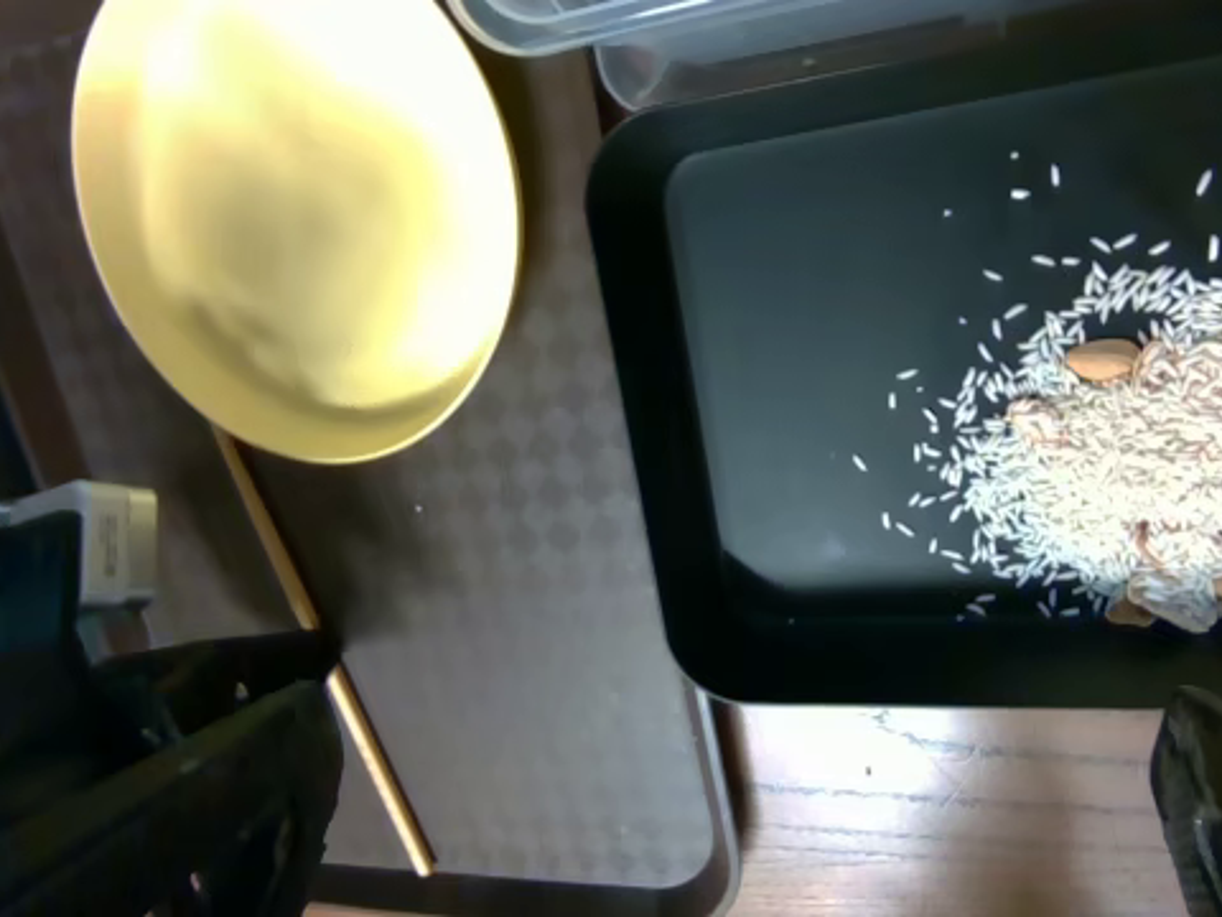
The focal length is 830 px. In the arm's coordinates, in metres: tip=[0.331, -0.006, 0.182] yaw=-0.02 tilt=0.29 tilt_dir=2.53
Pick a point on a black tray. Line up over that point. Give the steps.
Black tray: at (785, 258)
Where the gripper would land: (879, 414)
Error right in the image ~ -0.033 m
Error up in the image ~ 0.049 m
Image right, in the arm's axes = (cos(yaw), sin(yaw)) = (cos(-0.02), sin(-0.02)) = (1.000, -0.020)
Image up, in the arm's axes = (-sin(yaw), cos(yaw)) = (0.020, 1.000)
Move = error right * image right + error up * image up = -0.033 * (1.000, -0.020) + 0.049 * (0.020, 1.000) = (-0.032, 0.050) m
Goal = tip + move = (0.331, -0.006) + (-0.032, 0.050) = (0.299, 0.044) m
Distance to move = sqrt((-0.032)**2 + 0.050**2) = 0.059 m
Lined up to begin with (within 0.02 m)? 0.059 >= 0.02, so no
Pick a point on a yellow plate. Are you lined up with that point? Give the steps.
Yellow plate: at (294, 151)
Where the gripper would land: (879, 414)
Error right in the image ~ -0.217 m
Error up in the image ~ 0.086 m
Image right, in the arm's axes = (cos(yaw), sin(yaw)) = (cos(-0.02), sin(-0.02)) = (1.000, -0.020)
Image up, in the arm's axes = (-sin(yaw), cos(yaw)) = (0.020, 1.000)
Move = error right * image right + error up * image up = -0.217 * (1.000, -0.020) + 0.086 * (0.020, 1.000) = (-0.215, 0.090) m
Goal = tip + move = (0.331, -0.006) + (-0.215, 0.090) = (0.116, 0.084) m
Distance to move = sqrt((-0.215)**2 + 0.090**2) = 0.233 m
Lined up (within 0.02 m)? 0.233 >= 0.02, so no
